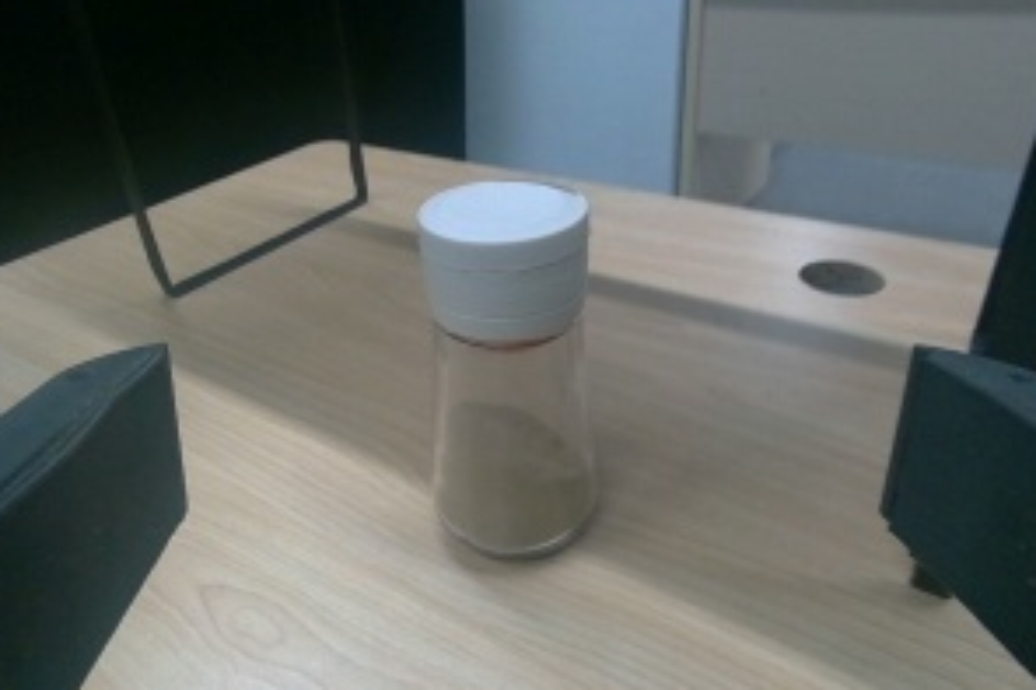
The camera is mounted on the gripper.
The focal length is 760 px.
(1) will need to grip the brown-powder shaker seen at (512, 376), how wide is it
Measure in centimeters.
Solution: 5.8 centimeters
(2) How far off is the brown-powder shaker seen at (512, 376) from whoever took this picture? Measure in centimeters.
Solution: 29.6 centimeters
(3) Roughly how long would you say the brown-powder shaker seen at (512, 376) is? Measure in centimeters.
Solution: 15.9 centimeters
